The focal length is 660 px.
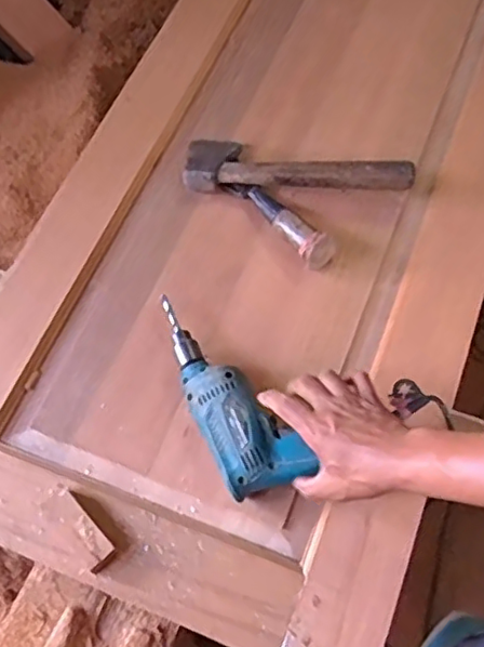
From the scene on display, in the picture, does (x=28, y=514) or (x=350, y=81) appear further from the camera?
(x=350, y=81)

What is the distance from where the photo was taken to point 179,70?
3.433ft

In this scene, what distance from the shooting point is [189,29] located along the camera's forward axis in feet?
3.59

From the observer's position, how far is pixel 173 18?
1117mm

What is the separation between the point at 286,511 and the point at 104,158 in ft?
1.83

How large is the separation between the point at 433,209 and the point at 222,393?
39.7 cm

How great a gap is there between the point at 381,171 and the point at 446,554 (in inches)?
37.06

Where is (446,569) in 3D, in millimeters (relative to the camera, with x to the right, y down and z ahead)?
(455, 546, 1426)

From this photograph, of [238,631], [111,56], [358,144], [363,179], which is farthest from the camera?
[111,56]

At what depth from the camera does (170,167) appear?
97.9 centimetres

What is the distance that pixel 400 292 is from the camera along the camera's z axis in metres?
0.82

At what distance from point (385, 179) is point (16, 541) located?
632 mm

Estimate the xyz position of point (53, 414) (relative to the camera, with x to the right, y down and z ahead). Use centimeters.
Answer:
(-22.9, 11.2, 79.3)

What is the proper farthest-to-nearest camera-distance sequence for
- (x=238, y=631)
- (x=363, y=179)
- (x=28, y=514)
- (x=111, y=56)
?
1. (x=111, y=56)
2. (x=363, y=179)
3. (x=28, y=514)
4. (x=238, y=631)

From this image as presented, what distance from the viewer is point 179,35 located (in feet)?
3.59

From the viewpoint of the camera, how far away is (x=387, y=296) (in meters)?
0.85

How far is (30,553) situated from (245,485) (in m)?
0.25

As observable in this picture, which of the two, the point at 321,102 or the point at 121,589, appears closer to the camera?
the point at 121,589

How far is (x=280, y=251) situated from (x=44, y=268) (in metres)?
0.31

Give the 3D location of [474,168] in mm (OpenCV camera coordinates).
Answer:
(327, -217, 933)

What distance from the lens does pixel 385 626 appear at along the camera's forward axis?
658 millimetres

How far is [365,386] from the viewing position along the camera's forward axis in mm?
667
